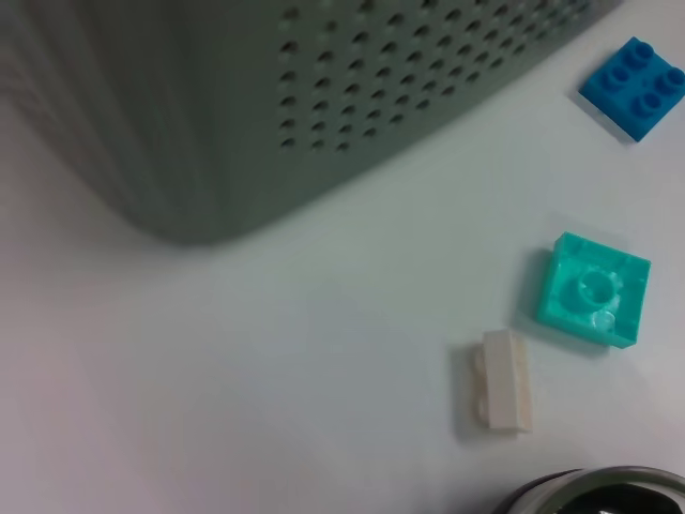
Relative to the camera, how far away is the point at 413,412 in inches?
8.61

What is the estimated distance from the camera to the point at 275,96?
0.154 m

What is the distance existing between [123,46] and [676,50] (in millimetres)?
252

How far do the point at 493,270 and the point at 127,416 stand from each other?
136 millimetres

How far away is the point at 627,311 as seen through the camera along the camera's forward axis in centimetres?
22.7

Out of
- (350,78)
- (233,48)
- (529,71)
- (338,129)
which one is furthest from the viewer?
(529,71)

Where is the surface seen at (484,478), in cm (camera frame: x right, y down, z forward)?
(4.8, 7.0, 21.3)

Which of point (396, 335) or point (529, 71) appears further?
point (529, 71)

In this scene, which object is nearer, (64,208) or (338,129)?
(338,129)

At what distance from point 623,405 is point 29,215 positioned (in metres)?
0.217

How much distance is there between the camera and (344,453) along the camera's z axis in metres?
0.212

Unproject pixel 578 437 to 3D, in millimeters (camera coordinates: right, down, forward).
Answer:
(81, 59, 220)

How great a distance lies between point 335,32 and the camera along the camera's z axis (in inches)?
5.76

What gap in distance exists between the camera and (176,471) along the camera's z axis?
20.7 centimetres

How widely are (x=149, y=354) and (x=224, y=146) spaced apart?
0.300 ft

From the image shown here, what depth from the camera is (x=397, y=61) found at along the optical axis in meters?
0.176

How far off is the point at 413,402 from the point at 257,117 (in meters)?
0.113

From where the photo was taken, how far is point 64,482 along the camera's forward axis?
0.203 m

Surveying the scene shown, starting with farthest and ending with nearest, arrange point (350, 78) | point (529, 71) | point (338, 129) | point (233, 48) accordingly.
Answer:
point (529, 71) > point (338, 129) > point (350, 78) > point (233, 48)

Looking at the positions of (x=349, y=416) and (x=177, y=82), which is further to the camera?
(x=349, y=416)

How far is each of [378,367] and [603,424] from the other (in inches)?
3.07

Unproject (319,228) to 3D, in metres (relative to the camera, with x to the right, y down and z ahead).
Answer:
(-0.006, -0.012, 0.240)

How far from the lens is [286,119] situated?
0.546 ft
